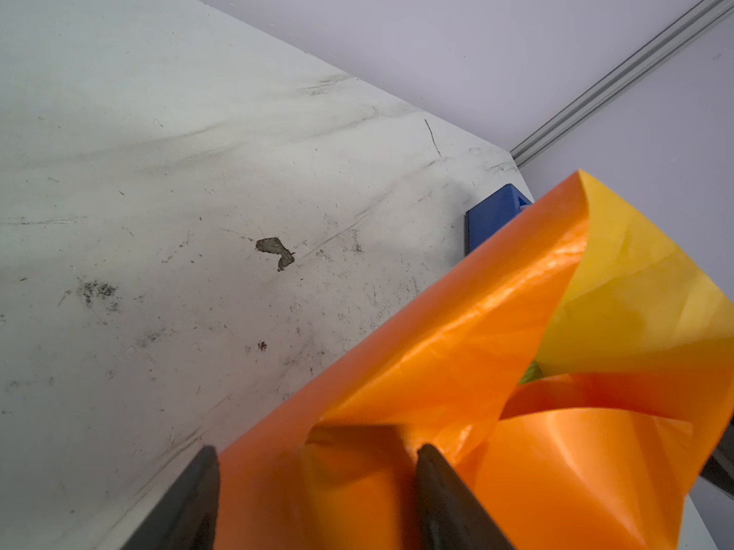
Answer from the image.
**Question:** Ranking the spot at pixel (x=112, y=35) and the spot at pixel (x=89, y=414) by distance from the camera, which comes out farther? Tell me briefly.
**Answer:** The spot at pixel (x=112, y=35).

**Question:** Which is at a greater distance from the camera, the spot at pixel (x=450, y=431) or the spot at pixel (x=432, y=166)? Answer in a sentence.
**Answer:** I think the spot at pixel (x=432, y=166).

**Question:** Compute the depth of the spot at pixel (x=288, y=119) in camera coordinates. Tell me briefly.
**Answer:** 0.342 m, roughly.

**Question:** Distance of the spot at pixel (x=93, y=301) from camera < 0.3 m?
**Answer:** yep

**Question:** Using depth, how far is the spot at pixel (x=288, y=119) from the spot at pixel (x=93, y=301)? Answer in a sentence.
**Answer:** The distance is about 0.245 m.

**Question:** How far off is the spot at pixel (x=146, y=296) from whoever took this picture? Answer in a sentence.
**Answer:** That's 0.189 m.

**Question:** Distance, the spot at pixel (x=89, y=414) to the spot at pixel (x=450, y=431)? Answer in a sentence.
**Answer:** That's roughly 0.166 m.

